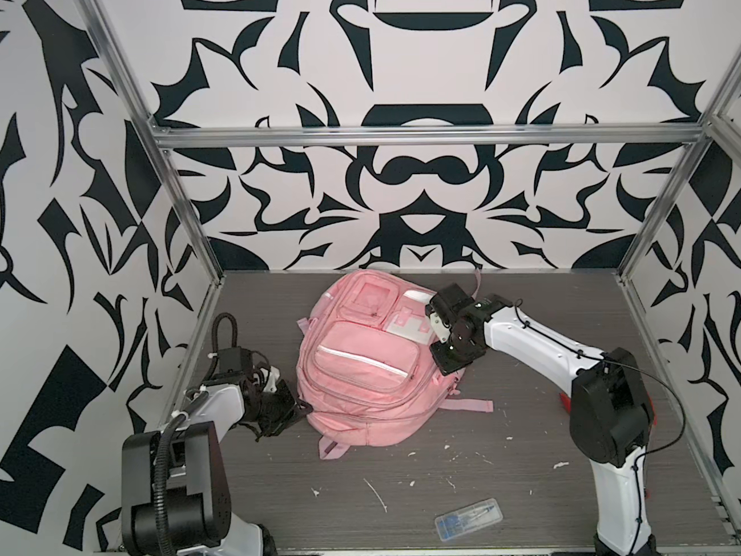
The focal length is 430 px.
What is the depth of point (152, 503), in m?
0.452
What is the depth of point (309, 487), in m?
0.860
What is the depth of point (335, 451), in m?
0.892
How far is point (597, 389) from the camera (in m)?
0.529
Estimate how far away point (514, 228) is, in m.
1.186
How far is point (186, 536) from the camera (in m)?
0.445
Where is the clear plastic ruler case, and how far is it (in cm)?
(449, 526), 79.9 cm
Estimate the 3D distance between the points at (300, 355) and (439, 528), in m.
0.458
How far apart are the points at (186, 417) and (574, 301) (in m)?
1.030
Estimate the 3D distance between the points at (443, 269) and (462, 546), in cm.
74.8
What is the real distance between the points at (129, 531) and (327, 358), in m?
0.530
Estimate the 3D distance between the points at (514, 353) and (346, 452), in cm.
43.5
